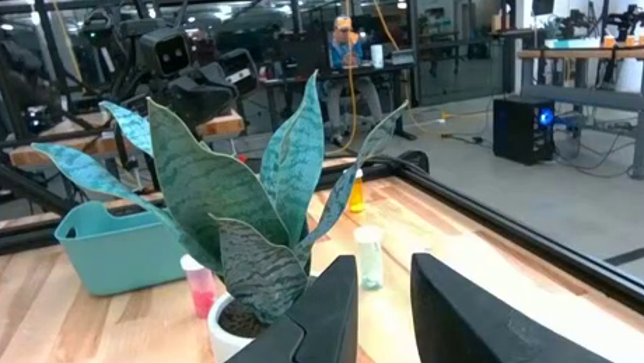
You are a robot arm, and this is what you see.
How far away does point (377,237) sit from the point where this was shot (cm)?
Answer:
45.8 centimetres.
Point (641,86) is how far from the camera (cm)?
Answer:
273.8 centimetres.
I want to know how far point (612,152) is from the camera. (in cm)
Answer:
332.1 centimetres.
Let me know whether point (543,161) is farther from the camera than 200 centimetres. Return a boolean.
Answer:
True
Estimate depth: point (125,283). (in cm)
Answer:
51.1 centimetres.
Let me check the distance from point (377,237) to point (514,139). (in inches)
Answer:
131.4 inches.
